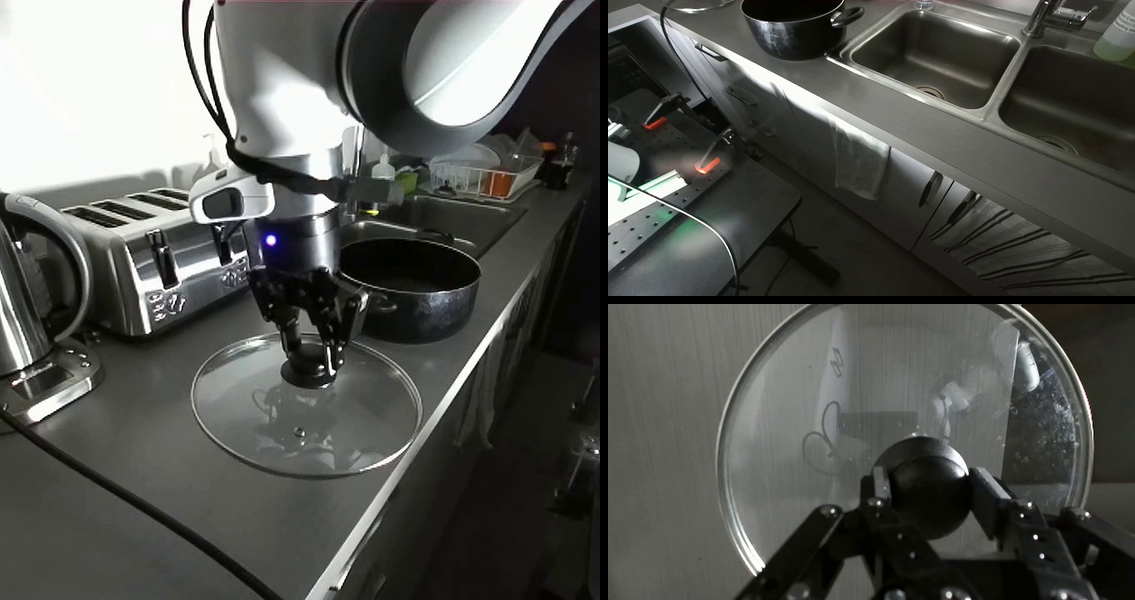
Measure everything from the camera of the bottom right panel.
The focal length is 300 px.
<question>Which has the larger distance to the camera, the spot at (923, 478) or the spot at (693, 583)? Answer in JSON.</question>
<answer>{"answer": "spot at (693, 583)"}</answer>
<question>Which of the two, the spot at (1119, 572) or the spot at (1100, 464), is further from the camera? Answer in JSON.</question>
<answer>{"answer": "spot at (1100, 464)"}</answer>
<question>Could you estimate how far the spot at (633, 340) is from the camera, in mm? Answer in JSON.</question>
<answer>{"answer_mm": 249}</answer>
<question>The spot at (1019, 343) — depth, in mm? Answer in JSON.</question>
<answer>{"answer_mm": 201}</answer>
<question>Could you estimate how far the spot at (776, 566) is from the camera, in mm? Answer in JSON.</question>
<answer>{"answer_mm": 89}</answer>
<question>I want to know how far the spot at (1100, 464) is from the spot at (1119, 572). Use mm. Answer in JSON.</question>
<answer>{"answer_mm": 1474}</answer>
